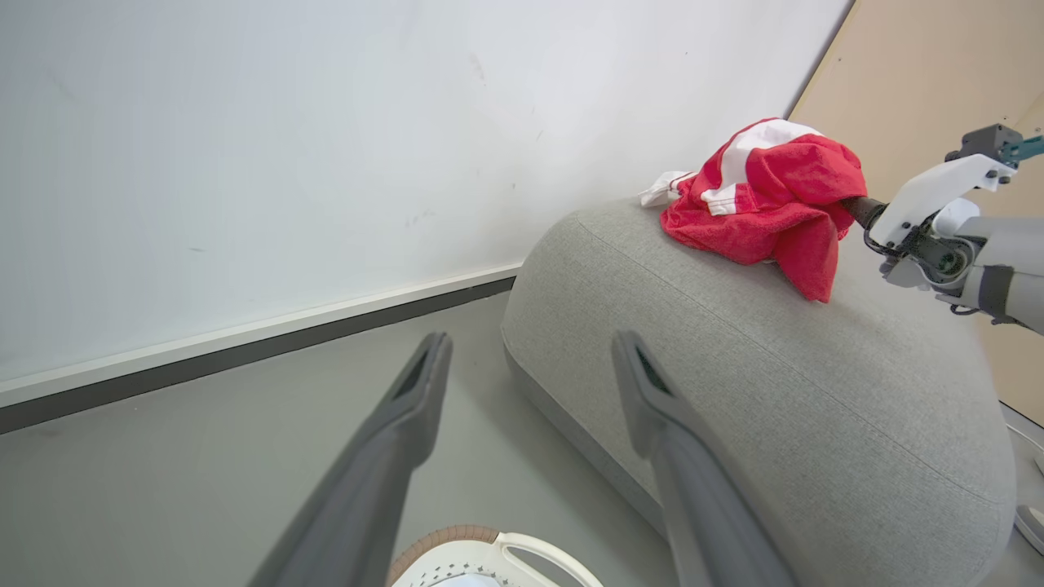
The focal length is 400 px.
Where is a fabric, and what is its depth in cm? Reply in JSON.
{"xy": [755, 213], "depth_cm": 42.2}
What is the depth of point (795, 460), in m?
0.35
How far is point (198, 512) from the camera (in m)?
0.41
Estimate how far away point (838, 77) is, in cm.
136.2
